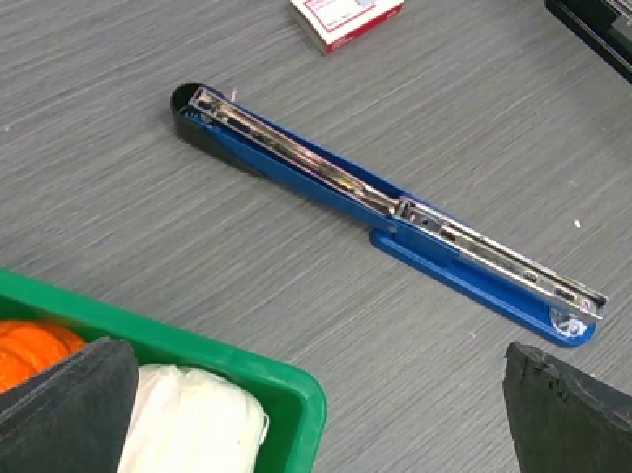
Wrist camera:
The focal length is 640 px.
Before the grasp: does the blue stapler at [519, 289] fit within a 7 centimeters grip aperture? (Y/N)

Y

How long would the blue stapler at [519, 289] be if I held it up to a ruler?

28.8 centimeters

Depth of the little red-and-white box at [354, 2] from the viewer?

41.7 centimeters

